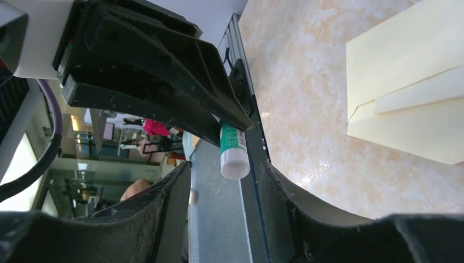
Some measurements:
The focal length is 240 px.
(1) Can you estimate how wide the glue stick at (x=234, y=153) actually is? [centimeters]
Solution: 1.8 cm
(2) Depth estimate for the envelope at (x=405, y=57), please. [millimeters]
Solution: 246 mm
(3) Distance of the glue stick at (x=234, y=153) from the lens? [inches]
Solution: 6.3 in
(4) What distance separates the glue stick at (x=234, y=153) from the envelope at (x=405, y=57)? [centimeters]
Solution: 22.0 cm
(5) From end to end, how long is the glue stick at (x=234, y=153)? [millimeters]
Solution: 39 mm
